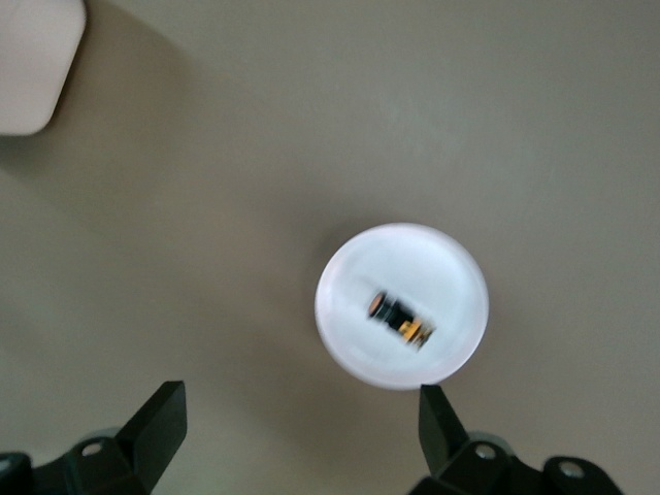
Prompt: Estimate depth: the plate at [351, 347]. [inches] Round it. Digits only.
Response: 18

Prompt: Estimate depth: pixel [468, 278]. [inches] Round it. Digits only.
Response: 17

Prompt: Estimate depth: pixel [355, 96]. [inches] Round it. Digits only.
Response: 17

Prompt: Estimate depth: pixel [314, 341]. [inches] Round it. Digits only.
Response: 19

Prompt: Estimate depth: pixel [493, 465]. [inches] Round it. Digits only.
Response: 4

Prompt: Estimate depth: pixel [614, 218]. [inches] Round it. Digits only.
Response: 16

